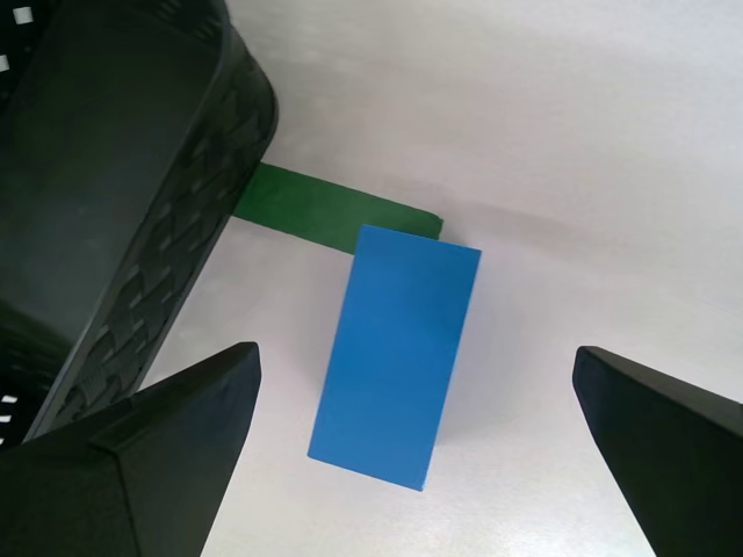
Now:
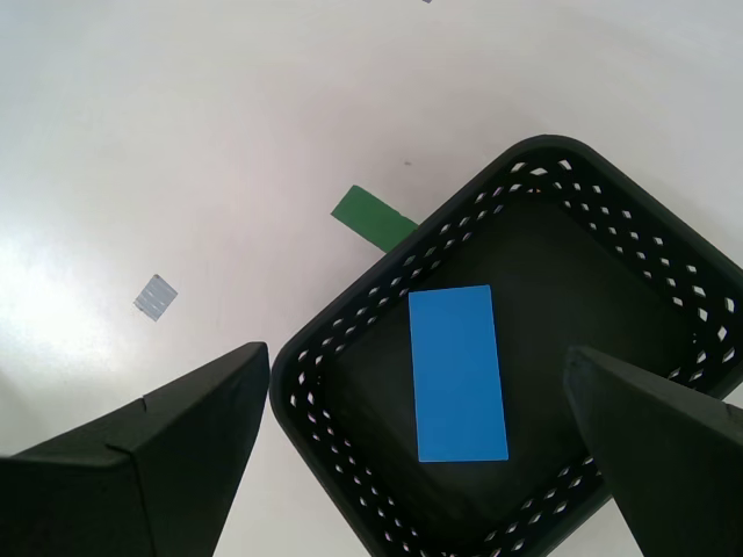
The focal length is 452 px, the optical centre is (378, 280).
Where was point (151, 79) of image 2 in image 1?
out of view
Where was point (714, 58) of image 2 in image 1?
out of view
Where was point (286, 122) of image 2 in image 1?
out of view
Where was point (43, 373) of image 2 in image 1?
out of view
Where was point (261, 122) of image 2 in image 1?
out of view
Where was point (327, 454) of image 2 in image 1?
out of view
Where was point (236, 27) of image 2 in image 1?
out of view
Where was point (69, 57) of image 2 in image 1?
out of view
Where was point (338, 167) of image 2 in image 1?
out of view
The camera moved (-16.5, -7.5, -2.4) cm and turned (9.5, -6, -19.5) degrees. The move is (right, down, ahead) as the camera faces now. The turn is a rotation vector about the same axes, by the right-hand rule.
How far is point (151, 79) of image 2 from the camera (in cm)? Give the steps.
Match in image 1: out of view, so can't triangulate
Depth by eye ≈ 34.5 cm
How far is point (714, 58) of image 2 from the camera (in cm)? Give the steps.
Match in image 1: out of view, so can't triangulate
Depth by eye ≈ 25.7 cm
